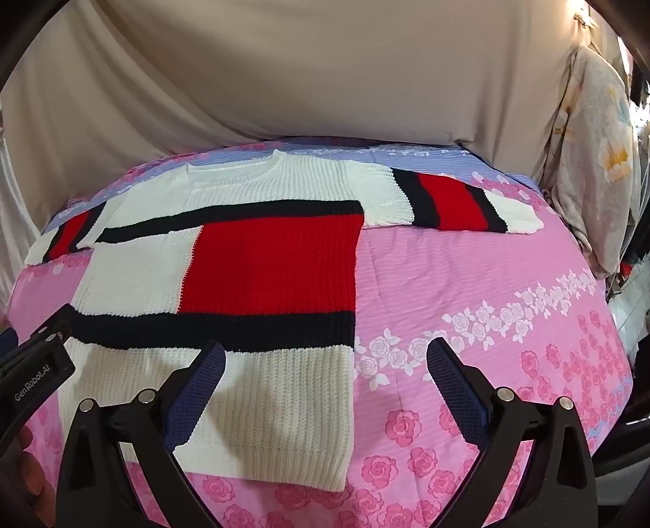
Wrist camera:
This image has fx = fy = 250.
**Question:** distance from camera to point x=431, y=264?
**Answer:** 31.6cm

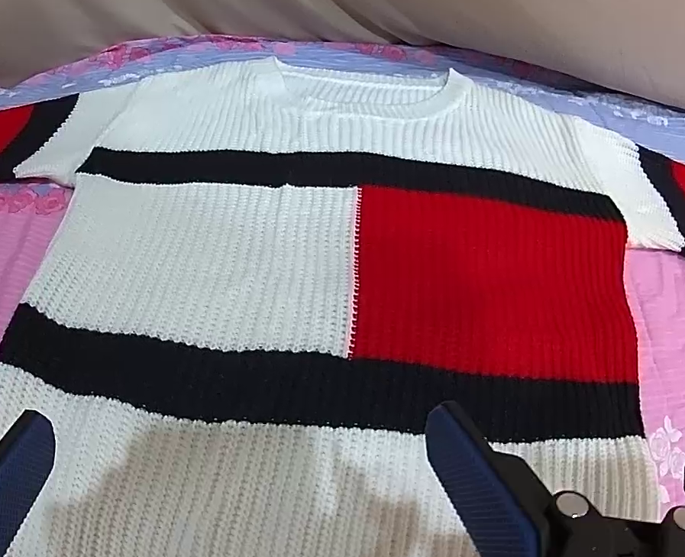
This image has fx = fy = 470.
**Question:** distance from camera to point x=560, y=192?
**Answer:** 32.9cm

